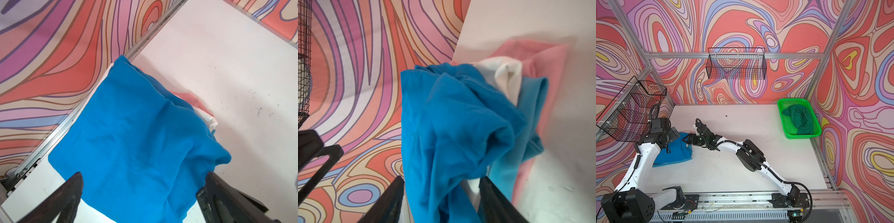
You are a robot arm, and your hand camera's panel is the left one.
Farther one, the blue shirt at pixel x=128, y=125 or point x=225, y=98?
(1) the blue shirt at pixel x=128, y=125
(2) point x=225, y=98

2

Farther one, point x=7, y=206 or point x=197, y=174?
(1) point x=197, y=174
(2) point x=7, y=206

2

Farther one, point x=79, y=90 or point x=131, y=92?
(1) point x=131, y=92
(2) point x=79, y=90

2

What's the spatial distance between point x=72, y=116 and the blue shirt at pixel x=128, y=125?
(1) 0.094 m
(2) 0.300 m
(3) 0.138 m
(4) 0.204 m

4

What distance is point x=184, y=51 from the camera at?
(1) 0.326 m
(2) 0.192 m
(3) 0.067 m
(4) 0.113 m

1

